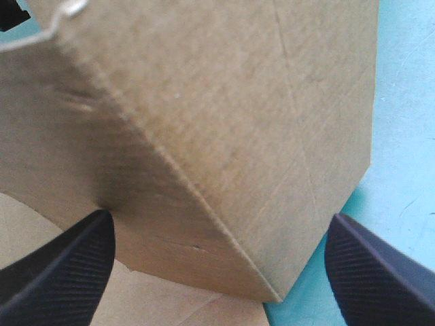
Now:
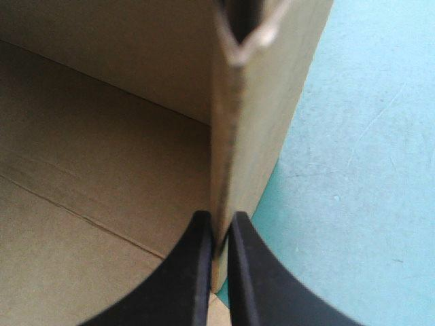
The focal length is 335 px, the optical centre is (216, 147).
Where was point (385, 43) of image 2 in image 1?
out of view
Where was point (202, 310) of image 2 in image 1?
on the gripper
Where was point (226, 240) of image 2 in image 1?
on the gripper
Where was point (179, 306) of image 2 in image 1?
on the gripper
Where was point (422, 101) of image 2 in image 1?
out of view
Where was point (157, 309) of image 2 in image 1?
on the gripper
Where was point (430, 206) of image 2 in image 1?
out of view
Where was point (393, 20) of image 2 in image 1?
out of view
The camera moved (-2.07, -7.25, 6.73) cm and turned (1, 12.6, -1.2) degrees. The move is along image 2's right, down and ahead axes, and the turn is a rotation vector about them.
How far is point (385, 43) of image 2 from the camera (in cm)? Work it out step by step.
In image 1: out of view, so can't triangulate
Estimated depth ≈ 28.9 cm
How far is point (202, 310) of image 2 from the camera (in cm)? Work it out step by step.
In image 1: it moves with the camera, so can't triangulate
Estimated depth ≈ 6.4 cm
